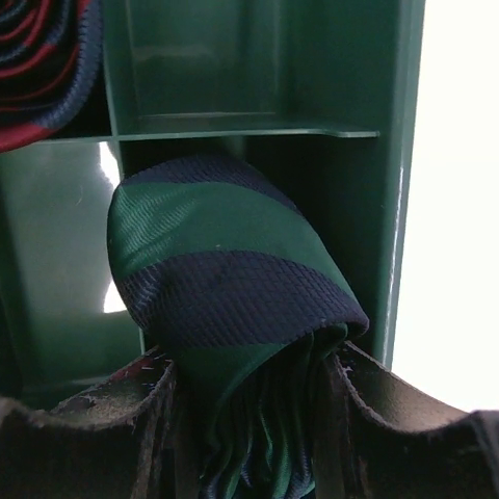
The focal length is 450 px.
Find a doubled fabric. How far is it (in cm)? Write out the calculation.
Location: (233, 285)
Edges: (170, 356), (346, 283)
Span in pixels = √((346 - 170)² + (356 - 283)²) = 191 px
Physical span ≈ 4.5 cm
Distance from the camera = focal length · physical span / span in pixels = 450 · 4.5 / 191 = 10.6 cm
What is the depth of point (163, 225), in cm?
10.7
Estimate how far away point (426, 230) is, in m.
0.20
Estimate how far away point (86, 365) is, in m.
0.19
